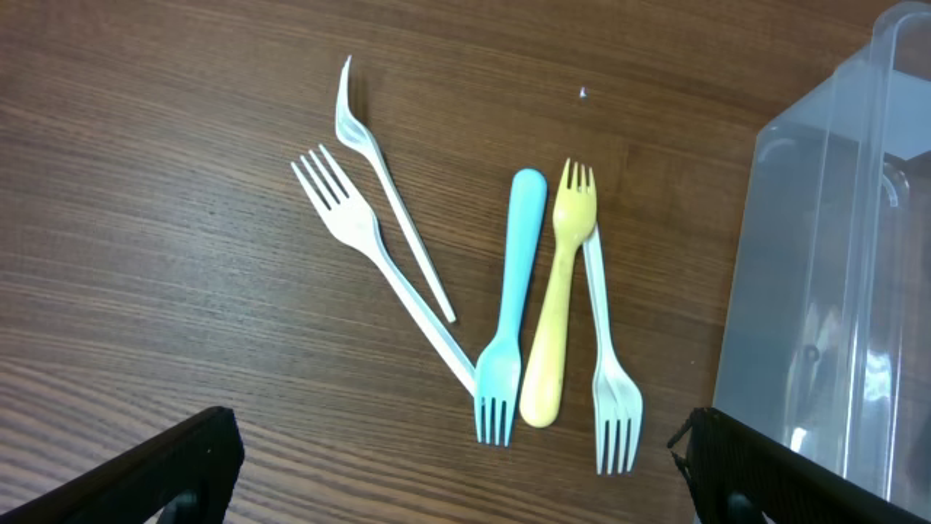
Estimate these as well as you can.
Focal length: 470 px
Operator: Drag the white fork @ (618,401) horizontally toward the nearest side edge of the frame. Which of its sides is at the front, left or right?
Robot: right
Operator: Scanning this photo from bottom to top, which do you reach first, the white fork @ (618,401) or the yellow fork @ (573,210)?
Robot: the white fork
